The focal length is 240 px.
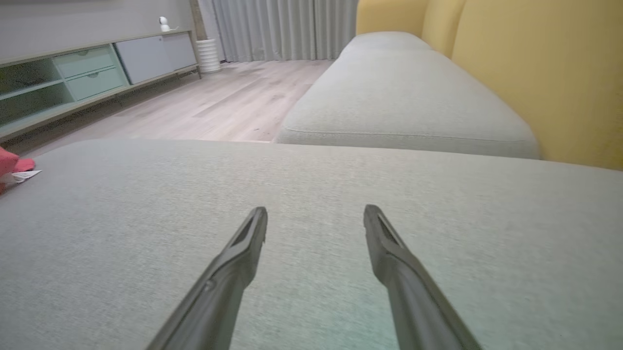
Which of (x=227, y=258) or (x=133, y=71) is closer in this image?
(x=227, y=258)

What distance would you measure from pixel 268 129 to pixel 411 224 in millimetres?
1307

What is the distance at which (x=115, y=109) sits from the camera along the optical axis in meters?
1.978

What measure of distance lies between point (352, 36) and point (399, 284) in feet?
11.974

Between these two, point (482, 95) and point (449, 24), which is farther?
point (449, 24)

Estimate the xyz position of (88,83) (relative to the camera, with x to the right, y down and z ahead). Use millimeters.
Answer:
(-1593, -794, 1643)

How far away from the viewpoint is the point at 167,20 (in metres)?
2.533

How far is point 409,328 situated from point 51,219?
0.362 meters

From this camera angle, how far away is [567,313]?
0.142 meters

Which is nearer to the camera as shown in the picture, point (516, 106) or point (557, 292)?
point (557, 292)

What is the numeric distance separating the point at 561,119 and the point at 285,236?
0.570 meters

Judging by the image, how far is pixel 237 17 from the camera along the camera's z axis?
3.224 meters

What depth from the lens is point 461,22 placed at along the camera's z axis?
43.61 inches

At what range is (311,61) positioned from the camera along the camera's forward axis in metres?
3.179

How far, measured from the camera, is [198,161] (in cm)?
33.3

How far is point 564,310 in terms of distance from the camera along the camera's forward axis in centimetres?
14.3

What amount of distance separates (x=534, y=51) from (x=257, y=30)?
358.2 centimetres

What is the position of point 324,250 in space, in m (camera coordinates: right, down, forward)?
(0.010, 0.044, 0.189)

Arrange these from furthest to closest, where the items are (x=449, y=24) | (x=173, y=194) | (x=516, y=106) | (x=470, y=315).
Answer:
(x=449, y=24), (x=516, y=106), (x=173, y=194), (x=470, y=315)

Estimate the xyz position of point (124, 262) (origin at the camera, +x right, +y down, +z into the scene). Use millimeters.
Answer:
(-155, 56, 195)

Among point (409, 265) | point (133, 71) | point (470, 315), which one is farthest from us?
point (133, 71)

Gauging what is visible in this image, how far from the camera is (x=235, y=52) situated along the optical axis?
3.501m

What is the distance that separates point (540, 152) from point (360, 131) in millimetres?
358
